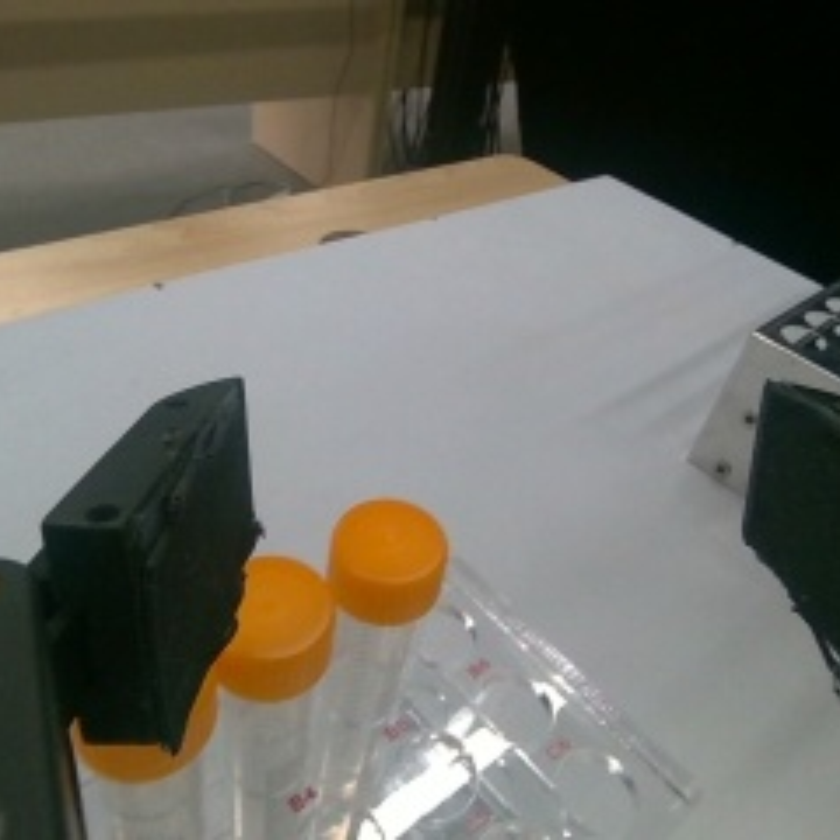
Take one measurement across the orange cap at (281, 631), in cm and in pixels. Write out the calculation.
Real size: about 2.1 cm
Edges: (261, 699), (302, 565)
Size in pixels = sqrt((302 - 261)^2 + (699 - 565)^2) = 140 px
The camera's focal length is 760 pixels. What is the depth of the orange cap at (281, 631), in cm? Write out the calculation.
Depth = focal length * real size / size in pixels = 760 * 2.1 / 140 = 11.4 cm
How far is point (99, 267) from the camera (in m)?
0.444
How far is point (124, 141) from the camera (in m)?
2.203
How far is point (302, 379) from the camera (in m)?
0.362
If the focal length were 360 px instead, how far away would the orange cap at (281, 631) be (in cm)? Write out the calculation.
Depth = focal length * real size / size in pixels = 360 * 2.1 / 140 = 5.4 cm
